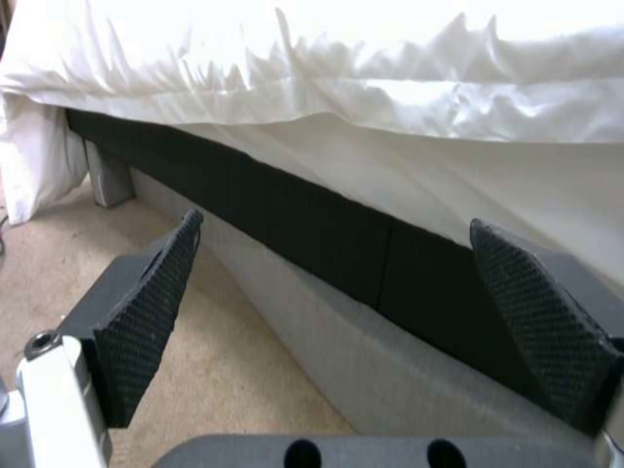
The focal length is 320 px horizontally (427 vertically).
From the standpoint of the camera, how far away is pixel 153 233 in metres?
0.901

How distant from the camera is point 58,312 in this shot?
66.9 centimetres
